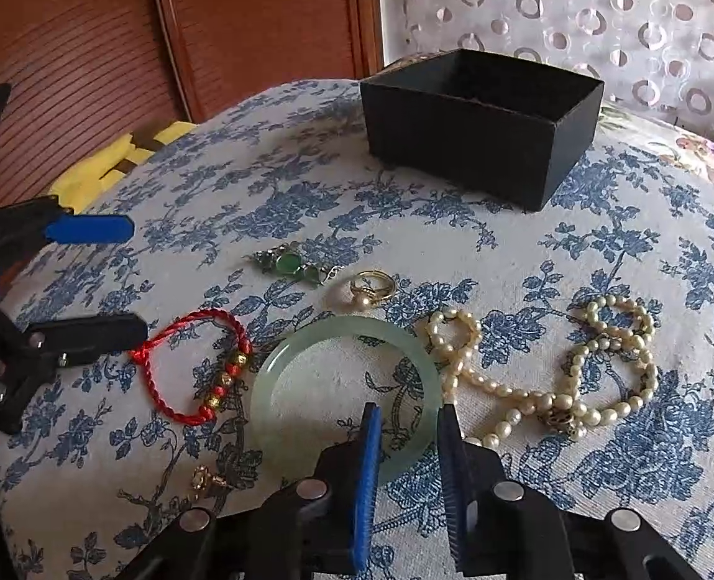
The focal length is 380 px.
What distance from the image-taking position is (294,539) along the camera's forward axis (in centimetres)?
6.3

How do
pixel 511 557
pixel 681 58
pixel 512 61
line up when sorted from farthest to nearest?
pixel 681 58, pixel 512 61, pixel 511 557

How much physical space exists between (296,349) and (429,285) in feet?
0.217

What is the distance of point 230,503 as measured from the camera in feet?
0.391

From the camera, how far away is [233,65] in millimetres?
896

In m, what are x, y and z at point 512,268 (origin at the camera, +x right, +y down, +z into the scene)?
(0.074, -0.011, 0.172)

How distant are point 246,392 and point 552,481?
12.2cm

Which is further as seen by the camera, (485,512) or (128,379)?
(128,379)

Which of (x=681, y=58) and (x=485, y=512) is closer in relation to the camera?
(x=485, y=512)

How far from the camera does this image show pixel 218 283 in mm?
199

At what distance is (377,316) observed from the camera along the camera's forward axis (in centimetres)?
16.6

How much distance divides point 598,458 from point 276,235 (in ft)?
0.638

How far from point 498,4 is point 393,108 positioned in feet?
6.688

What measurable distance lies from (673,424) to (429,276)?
0.128 m

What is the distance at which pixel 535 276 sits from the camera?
0.167m

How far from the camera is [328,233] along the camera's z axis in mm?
211

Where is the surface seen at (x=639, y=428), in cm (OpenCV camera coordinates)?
(10.5, 5.1, 10.8)

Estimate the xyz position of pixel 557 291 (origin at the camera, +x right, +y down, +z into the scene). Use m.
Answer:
(0.092, -0.001, 0.159)

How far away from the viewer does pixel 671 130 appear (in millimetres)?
862

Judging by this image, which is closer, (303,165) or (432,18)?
(303,165)

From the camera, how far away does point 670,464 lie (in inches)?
3.73

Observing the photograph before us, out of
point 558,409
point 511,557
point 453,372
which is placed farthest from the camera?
point 453,372
